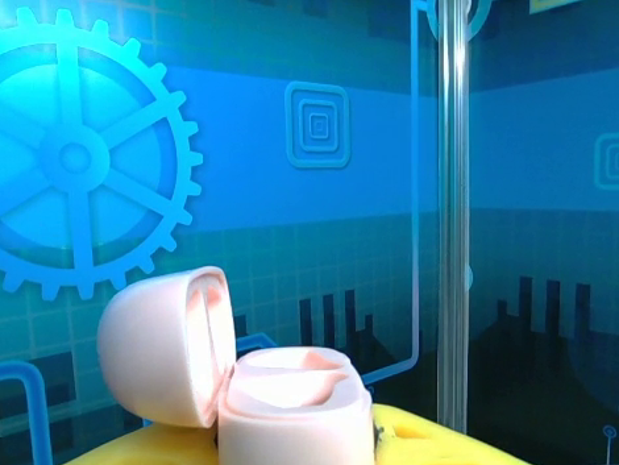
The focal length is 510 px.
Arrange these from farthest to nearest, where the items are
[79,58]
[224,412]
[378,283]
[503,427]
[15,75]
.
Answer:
[503,427]
[378,283]
[79,58]
[15,75]
[224,412]

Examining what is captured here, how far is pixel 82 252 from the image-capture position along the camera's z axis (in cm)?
52.5

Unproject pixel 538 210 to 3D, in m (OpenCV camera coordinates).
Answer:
(0.347, -0.034, 0.789)

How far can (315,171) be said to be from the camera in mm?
718

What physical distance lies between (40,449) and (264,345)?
0.284 meters

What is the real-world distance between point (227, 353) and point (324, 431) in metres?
0.028

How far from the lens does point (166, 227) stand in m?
0.583

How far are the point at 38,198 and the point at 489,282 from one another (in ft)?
2.250

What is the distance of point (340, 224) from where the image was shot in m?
0.752

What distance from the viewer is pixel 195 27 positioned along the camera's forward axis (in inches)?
23.45

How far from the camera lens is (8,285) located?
0.482 metres

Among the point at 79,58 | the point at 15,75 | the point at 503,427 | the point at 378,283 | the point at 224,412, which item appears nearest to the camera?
the point at 224,412

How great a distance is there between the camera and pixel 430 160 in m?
0.868

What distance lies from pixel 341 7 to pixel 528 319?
0.552 meters

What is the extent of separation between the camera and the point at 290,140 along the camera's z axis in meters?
0.688

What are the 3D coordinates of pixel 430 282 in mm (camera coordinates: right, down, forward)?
(207, 86, 887)

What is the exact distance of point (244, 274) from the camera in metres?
0.652

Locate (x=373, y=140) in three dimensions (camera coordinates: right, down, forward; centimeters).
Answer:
(9.6, -13.9, 78.5)

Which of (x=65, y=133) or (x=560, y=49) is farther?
(x=560, y=49)

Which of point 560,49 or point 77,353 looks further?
point 560,49

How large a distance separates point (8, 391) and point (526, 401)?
742mm

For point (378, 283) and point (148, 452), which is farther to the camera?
point (378, 283)

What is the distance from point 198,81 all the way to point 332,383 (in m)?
0.574
